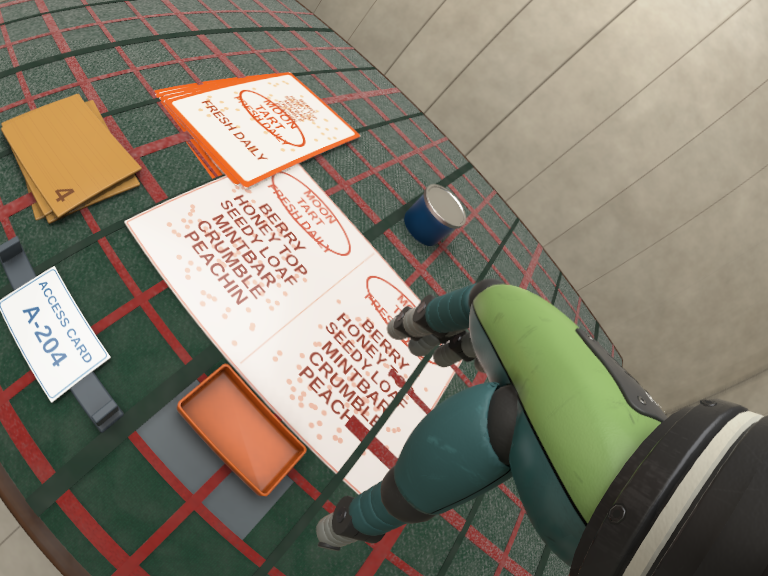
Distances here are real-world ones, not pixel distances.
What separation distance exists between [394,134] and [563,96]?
3.285ft

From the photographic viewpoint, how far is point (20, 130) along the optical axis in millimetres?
356

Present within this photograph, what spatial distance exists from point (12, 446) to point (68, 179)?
34.7 centimetres

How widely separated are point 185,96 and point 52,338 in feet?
1.623

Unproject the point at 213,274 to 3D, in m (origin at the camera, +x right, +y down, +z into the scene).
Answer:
(-0.227, -0.018, 0.479)

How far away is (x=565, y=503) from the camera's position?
0.206ft

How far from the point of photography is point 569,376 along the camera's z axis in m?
0.082

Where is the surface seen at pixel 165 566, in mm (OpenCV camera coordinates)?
(-227, 289, 281)

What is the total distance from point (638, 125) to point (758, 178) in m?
0.633

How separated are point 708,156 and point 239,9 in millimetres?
1856

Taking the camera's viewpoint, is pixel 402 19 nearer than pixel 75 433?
No

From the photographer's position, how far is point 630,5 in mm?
1049

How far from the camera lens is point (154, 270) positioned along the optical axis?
435 millimetres

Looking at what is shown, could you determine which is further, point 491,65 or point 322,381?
point 491,65

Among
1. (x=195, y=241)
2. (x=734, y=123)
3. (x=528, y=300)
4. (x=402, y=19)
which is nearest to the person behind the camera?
(x=528, y=300)

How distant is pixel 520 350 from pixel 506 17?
1814 mm

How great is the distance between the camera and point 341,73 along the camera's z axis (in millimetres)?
955

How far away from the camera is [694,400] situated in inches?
66.80

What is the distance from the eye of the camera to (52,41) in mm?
454

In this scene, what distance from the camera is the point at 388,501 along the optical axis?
0.111 m

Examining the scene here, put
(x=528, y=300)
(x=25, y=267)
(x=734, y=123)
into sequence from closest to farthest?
(x=528, y=300) → (x=25, y=267) → (x=734, y=123)

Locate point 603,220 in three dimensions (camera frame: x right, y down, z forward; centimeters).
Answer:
(103.3, -31.8, 159.6)

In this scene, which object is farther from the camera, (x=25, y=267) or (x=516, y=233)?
(x=516, y=233)
